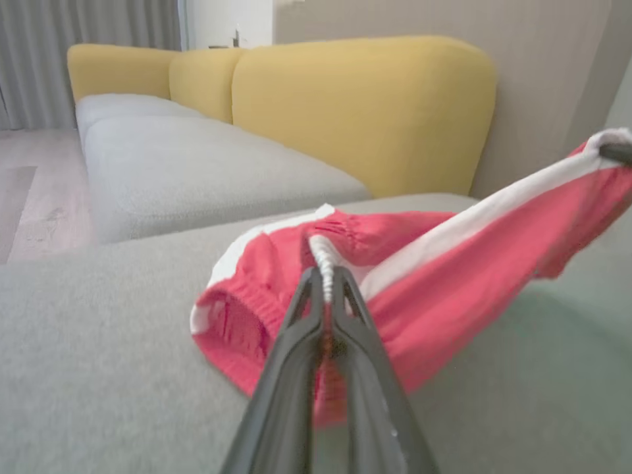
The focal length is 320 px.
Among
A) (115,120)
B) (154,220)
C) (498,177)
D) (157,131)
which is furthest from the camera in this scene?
(115,120)

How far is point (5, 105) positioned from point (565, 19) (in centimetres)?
364.7

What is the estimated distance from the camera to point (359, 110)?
2.813 ft

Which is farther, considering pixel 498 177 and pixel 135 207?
pixel 498 177

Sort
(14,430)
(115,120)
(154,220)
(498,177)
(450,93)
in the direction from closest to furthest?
(14,430) → (154,220) → (450,93) → (498,177) → (115,120)

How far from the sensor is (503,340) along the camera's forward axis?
24.9cm

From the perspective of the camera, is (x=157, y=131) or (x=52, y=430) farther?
(x=157, y=131)

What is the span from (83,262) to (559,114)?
96.5 cm

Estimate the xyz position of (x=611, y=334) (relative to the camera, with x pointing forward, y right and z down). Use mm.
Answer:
(280, 277, 91)

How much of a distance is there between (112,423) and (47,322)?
110 mm

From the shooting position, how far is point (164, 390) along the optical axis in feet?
0.590

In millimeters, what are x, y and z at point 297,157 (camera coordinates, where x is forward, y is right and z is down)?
(901, -49, -218)

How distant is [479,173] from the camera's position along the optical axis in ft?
3.028

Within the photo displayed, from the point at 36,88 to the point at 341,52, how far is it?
9.938ft

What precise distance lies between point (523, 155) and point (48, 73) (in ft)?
11.497

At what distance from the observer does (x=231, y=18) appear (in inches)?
83.16

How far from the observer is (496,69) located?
84.5 centimetres

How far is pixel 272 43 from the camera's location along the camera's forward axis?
1754 millimetres

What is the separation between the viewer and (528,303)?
30.1 cm

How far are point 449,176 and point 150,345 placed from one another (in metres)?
0.814

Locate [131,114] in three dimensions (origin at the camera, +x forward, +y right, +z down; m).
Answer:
(1.413, -0.790, -0.528)

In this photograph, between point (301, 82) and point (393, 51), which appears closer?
point (393, 51)

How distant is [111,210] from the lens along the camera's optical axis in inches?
22.26
